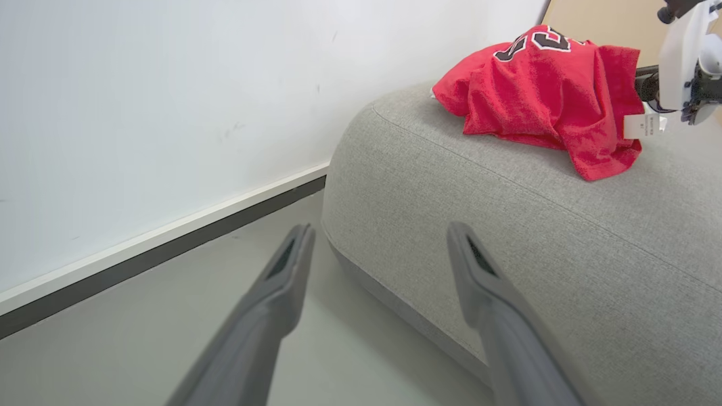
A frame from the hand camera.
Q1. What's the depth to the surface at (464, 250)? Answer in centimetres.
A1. 9.2 centimetres

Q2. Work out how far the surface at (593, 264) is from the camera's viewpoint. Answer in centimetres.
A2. 30.1 centimetres

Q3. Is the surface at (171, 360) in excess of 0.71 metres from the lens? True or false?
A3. false

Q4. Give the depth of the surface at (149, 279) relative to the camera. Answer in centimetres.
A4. 54.4 centimetres

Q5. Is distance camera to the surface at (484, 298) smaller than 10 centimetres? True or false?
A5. true

